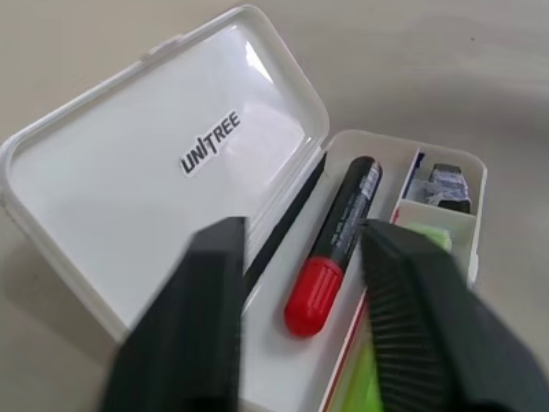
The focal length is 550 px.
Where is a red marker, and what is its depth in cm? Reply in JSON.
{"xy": [320, 276], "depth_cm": 22.0}
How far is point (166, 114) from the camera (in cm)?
21.0
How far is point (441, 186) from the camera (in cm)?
28.9
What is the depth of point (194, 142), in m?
0.217
